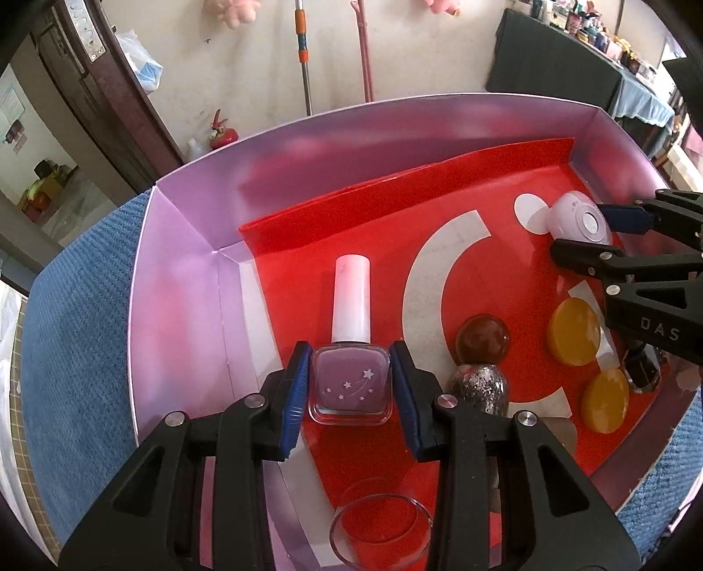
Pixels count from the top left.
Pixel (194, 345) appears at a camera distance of 4 inches.
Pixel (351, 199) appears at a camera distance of 6 inches.
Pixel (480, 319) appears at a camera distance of 4 inches.
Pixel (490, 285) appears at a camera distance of 5 inches.
